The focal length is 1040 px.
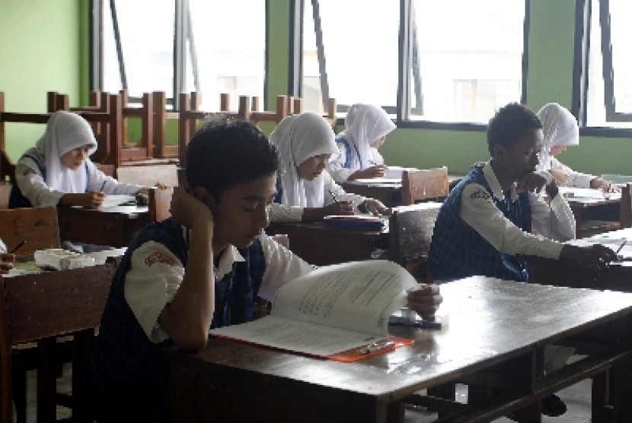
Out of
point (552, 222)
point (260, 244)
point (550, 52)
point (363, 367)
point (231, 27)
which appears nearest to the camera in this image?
point (363, 367)

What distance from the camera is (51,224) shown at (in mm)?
3146

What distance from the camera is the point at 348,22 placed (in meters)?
7.80

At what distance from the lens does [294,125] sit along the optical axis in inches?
177

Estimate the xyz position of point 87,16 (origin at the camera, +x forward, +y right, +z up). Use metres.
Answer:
(9.16, -2.01, 1.72)

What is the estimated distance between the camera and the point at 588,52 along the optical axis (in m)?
6.54

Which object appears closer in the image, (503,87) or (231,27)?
(503,87)

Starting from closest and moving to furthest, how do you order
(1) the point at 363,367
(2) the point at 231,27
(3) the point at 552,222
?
1. (1) the point at 363,367
2. (3) the point at 552,222
3. (2) the point at 231,27

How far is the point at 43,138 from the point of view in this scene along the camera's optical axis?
501cm

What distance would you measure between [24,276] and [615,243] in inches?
75.8

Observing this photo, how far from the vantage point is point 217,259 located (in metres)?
1.87

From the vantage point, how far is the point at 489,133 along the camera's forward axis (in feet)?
10.9

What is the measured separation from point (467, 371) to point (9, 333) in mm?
1006

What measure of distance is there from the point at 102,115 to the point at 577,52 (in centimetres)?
298

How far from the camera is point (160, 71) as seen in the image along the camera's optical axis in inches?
354

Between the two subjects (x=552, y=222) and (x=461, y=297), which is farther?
(x=552, y=222)

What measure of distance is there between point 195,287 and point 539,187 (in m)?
1.99

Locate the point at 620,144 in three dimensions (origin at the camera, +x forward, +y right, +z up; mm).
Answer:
(6312, 1854, 410)

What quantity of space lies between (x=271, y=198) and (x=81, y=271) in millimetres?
641

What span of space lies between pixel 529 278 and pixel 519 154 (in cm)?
40

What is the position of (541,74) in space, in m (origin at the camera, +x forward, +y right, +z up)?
(6.65, 1.45, 0.88)

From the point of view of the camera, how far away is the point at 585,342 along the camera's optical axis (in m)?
2.36
